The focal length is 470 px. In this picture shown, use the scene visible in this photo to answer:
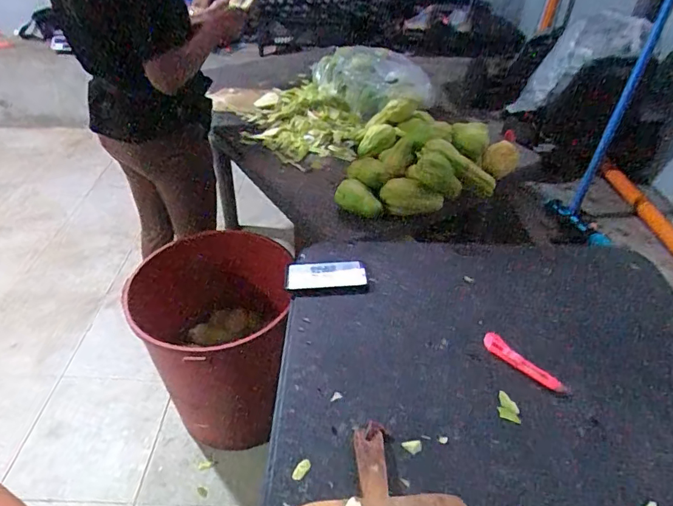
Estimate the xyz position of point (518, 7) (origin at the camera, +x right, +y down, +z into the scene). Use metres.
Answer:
(0.844, -1.138, 2.175)

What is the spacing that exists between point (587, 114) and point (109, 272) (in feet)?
7.277

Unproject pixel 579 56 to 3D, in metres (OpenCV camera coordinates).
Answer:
(1.039, -0.839, 2.001)

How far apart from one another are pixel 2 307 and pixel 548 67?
2584 millimetres

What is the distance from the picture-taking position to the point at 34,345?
5.815ft

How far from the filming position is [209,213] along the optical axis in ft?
4.568

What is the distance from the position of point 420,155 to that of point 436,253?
12.62 inches

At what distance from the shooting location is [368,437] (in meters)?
0.690

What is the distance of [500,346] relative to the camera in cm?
81.7

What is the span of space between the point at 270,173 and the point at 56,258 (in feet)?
4.513

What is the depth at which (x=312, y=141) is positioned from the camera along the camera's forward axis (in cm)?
145.9

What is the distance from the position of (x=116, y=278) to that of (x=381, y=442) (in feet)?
5.479

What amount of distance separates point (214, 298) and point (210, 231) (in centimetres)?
21.9

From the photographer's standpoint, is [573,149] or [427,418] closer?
[427,418]

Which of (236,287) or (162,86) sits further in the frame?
(236,287)

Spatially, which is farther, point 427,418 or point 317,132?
point 317,132

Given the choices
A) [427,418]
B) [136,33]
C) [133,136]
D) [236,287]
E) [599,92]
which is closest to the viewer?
[427,418]

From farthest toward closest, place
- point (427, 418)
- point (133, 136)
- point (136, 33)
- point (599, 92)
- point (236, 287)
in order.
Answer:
point (599, 92)
point (236, 287)
point (133, 136)
point (136, 33)
point (427, 418)

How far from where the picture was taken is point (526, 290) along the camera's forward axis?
93.7cm

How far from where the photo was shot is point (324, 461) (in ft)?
2.223

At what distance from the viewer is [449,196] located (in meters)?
1.165

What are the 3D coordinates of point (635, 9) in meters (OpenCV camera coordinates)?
(1.147, -0.933, 1.797)

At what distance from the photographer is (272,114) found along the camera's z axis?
159.1 cm
